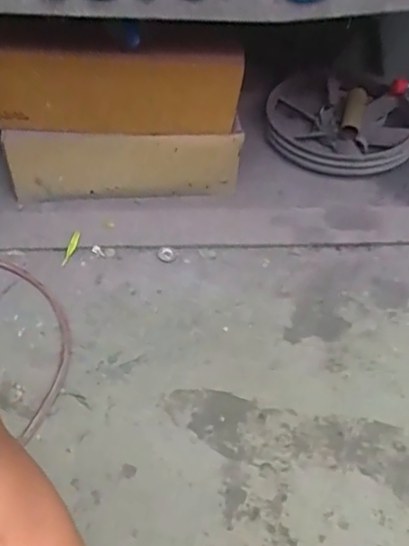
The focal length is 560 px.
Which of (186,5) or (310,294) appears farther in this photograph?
(310,294)

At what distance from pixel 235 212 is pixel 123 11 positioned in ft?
1.525

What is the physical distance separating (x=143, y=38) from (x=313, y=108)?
661 millimetres

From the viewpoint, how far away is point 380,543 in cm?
70.3

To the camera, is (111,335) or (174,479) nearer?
(174,479)

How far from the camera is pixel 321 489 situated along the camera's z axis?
0.742 meters

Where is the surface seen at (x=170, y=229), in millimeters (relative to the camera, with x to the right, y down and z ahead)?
(-67, -79, 1074)

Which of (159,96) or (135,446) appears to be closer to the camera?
(135,446)

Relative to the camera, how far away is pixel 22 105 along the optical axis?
0.955 metres

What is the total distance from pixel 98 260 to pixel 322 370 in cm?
41.9

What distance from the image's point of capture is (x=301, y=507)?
0.719m

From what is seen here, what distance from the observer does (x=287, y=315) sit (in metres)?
0.942

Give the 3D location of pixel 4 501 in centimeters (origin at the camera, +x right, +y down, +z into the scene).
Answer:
(-12.4, 14.2, 32.7)

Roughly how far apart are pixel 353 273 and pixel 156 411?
45.0cm

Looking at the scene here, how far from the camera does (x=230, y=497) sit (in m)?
0.722

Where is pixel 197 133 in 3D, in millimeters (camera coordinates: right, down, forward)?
(-16, -241, 1016)

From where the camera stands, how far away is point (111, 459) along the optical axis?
2.429 ft

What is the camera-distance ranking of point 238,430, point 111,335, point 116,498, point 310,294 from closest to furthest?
1. point 116,498
2. point 238,430
3. point 111,335
4. point 310,294

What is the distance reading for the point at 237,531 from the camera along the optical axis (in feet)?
2.262

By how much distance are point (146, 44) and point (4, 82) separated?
274mm

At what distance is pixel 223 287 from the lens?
96.6cm

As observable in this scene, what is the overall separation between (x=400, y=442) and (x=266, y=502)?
0.714 ft

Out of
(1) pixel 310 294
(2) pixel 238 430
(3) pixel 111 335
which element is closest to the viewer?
(2) pixel 238 430
